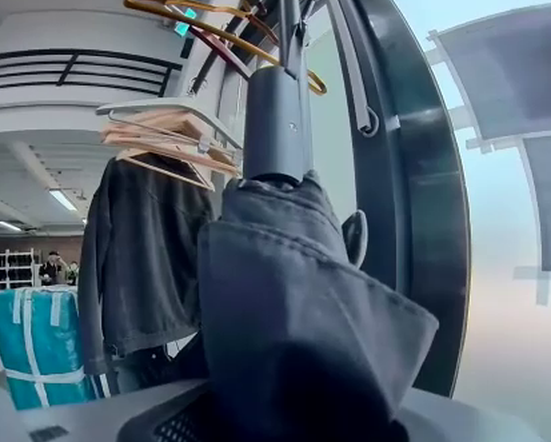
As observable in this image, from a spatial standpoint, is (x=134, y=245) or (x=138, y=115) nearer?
(x=138, y=115)

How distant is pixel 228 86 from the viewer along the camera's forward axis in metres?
1.276

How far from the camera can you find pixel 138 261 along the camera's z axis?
529 mm

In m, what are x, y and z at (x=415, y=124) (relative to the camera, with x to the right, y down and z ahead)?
(0.267, -0.202, 0.347)

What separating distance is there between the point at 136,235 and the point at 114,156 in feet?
0.788

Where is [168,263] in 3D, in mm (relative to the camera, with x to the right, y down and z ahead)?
(-378, 137, 659)

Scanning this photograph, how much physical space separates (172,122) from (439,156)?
0.636m

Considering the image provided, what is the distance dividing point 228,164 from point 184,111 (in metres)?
0.215

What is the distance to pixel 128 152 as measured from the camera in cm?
51.6

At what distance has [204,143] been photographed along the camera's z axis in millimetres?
520

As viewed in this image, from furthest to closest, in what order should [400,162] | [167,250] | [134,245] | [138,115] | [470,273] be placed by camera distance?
[167,250]
[134,245]
[138,115]
[400,162]
[470,273]

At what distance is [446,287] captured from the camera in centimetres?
25.5

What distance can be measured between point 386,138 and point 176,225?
26.97 inches

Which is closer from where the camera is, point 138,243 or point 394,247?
point 394,247

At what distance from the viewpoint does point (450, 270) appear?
0.257 m

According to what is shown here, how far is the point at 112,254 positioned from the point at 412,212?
72.6 centimetres

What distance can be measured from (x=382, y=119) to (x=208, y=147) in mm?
408

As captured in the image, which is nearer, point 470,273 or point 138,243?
point 470,273

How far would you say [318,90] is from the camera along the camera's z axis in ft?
1.364

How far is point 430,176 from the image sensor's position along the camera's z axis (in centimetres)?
31.4

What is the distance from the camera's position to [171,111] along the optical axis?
19.56 inches

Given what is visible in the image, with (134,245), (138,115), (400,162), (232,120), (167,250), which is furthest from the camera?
(232,120)

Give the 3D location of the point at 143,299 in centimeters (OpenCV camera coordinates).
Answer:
(-39.9, 21.5, 51.1)
